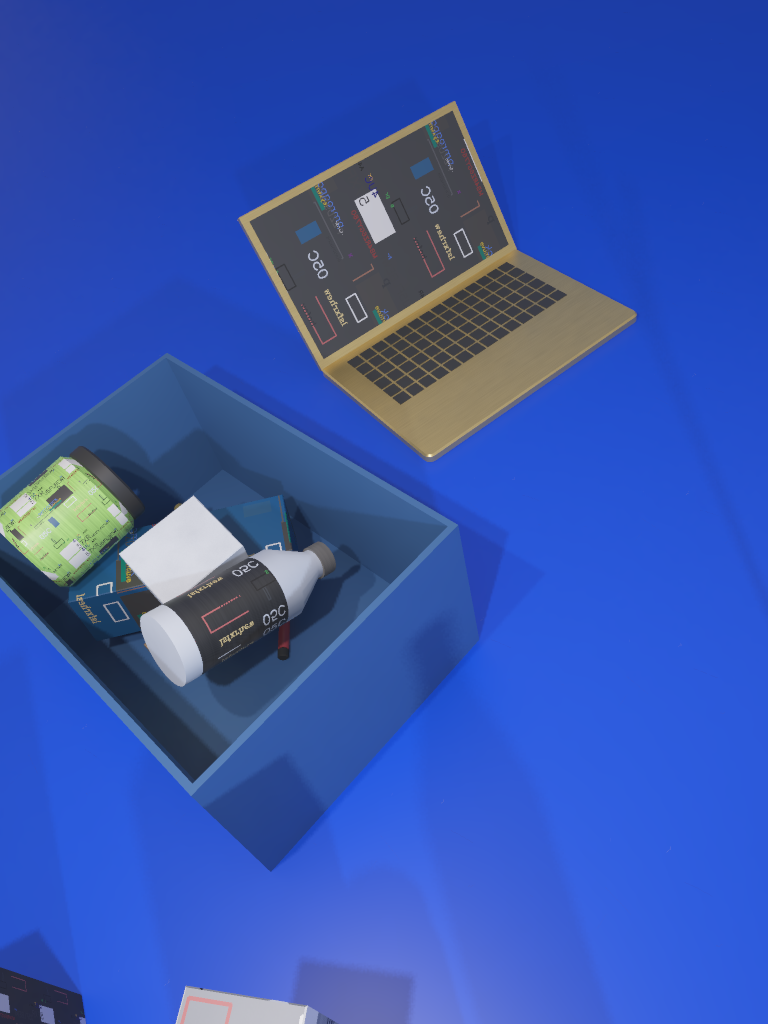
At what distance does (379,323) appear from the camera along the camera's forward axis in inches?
39.42

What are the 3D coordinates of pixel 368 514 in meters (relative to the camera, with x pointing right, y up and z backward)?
(-0.013, -0.002, -0.686)

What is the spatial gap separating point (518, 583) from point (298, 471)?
0.760 ft

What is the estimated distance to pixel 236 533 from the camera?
734mm

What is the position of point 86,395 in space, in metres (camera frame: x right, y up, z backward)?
(-0.397, 0.155, -1.056)

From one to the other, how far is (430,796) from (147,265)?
95.2cm

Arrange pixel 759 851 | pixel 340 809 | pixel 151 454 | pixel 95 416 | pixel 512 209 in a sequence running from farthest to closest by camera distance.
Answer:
pixel 512 209 > pixel 151 454 > pixel 95 416 > pixel 340 809 > pixel 759 851

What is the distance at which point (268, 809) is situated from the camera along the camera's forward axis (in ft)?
1.881

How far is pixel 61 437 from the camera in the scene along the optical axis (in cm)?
74.3

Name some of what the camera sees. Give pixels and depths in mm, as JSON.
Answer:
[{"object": "laptop", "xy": [423, 287], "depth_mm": 1018}, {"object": "jar", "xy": [70, 516], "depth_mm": 667}]

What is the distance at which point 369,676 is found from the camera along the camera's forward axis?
1.949 ft

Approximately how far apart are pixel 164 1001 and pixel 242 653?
28.3 centimetres

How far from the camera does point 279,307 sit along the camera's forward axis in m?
1.101

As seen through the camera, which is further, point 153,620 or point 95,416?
point 95,416

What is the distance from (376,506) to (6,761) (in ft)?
1.374

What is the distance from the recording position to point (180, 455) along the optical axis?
0.859 metres

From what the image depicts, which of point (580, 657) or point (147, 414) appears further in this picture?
point (147, 414)

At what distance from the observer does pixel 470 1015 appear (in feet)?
1.765
